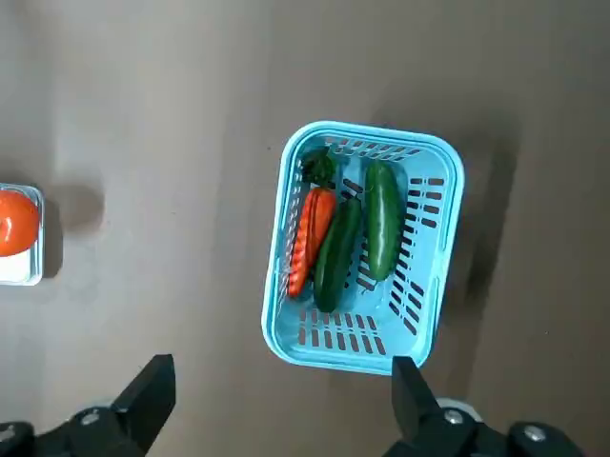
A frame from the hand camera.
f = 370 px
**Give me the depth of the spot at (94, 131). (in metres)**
0.532

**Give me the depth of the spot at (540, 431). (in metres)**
0.092

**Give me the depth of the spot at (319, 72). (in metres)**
0.524

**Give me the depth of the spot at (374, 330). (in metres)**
0.510

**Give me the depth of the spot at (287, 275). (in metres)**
0.517

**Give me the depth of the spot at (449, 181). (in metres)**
0.410

